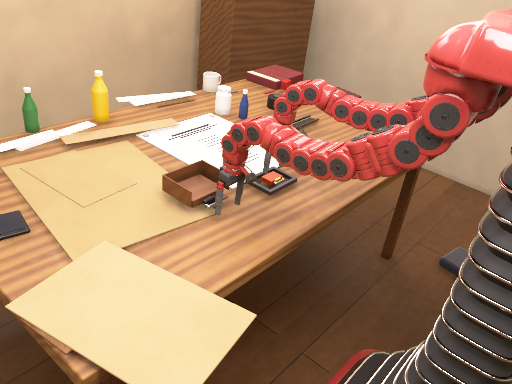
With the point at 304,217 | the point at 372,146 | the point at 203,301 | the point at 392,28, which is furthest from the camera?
the point at 392,28

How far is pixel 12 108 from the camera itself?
2.48 m

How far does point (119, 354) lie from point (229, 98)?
1.48m

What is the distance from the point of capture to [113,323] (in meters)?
1.09

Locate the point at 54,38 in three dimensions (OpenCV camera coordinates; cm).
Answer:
(-106.8, -81.4, 249.6)

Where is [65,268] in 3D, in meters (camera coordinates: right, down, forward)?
(-0.496, 0.199, 1.225)

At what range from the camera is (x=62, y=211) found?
1.45m

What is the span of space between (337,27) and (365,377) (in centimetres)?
302.4

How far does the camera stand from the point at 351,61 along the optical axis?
3.89 m

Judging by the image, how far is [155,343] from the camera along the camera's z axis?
1051 millimetres

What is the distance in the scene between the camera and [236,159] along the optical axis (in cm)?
138.3

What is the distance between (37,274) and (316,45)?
3.38 meters

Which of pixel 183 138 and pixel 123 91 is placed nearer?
pixel 183 138

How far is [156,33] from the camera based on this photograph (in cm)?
298.1

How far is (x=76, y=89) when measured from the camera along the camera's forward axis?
8.915 ft

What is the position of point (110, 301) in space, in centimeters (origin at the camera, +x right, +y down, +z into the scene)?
(-35.3, 26.6, 114.4)

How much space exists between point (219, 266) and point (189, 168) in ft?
1.43

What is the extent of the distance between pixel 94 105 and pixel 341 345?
1.51 metres

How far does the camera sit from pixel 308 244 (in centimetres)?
273.0

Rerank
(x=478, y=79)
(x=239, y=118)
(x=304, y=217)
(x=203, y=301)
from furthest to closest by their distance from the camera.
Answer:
(x=239, y=118)
(x=304, y=217)
(x=203, y=301)
(x=478, y=79)

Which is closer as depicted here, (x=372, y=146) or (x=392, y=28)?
(x=372, y=146)

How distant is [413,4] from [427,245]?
178.1cm

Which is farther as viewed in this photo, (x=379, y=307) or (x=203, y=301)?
(x=379, y=307)
